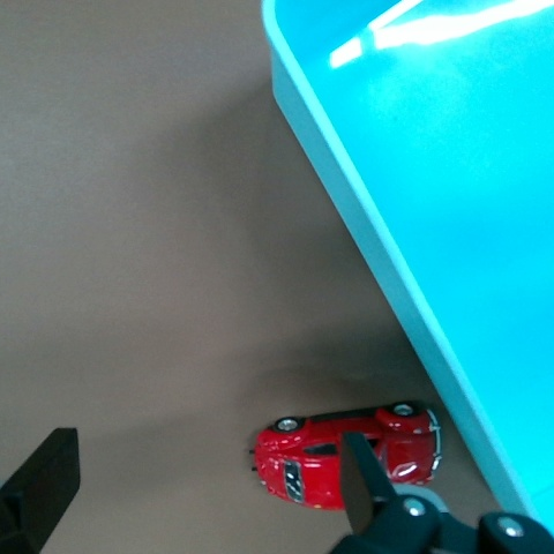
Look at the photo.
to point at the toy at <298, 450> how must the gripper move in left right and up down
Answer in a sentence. Slide 0.043 m right and 0.049 m down.
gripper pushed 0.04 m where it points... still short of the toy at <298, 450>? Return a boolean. true
